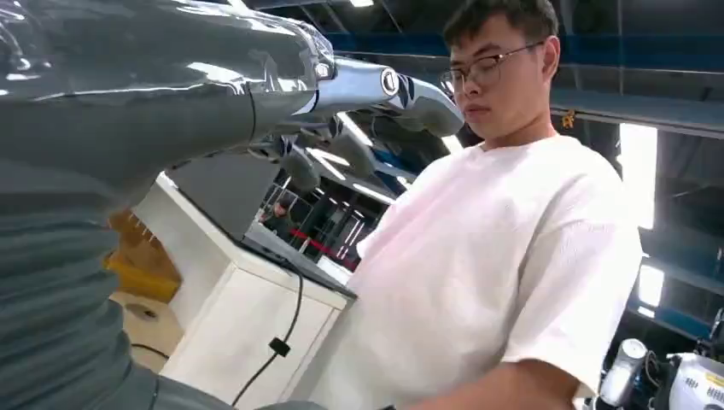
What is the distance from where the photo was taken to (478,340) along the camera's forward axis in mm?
496

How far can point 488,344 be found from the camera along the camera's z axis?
19.37 inches

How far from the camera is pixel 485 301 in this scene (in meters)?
0.505

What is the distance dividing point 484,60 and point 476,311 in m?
0.364

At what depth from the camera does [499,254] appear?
510 millimetres

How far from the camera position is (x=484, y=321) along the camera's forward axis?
497 mm

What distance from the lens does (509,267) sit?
1.634ft

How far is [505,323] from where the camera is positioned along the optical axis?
19.29 inches

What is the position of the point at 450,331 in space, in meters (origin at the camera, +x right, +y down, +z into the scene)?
(0.124, 0.172, 0.512)

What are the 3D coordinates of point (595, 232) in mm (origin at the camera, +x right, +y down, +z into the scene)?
(284, 30, 444)

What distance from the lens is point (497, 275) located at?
505mm

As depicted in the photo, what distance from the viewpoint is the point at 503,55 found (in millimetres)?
542

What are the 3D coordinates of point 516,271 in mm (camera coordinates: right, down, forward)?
(209, 85, 493)
